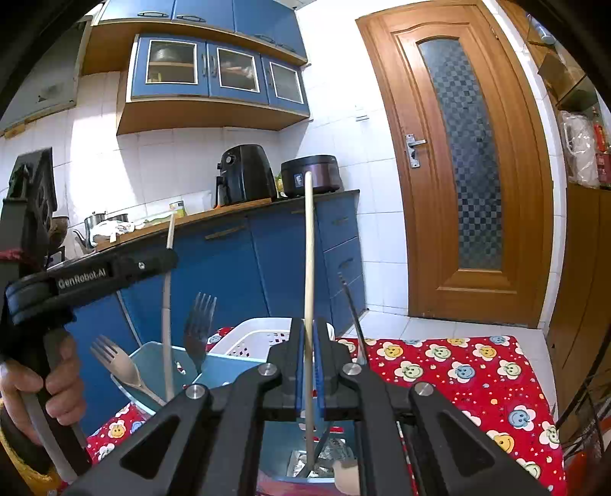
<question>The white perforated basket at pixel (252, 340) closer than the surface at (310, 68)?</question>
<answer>Yes.</answer>
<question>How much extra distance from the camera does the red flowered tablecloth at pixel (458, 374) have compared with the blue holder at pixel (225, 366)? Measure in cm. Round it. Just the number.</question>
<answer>8</answer>
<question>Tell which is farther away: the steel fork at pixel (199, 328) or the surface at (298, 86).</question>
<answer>surface at (298, 86)</answer>
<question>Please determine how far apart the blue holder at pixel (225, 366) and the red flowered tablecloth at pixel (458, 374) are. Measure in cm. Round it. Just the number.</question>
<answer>28</answer>
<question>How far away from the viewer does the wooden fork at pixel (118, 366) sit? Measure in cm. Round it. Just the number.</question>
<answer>14</answer>
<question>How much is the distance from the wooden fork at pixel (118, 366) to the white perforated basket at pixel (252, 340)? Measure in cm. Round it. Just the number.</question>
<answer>19</answer>
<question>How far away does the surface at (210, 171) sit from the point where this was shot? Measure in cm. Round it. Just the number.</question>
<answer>114</answer>
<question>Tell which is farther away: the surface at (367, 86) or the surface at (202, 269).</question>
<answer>surface at (367, 86)</answer>
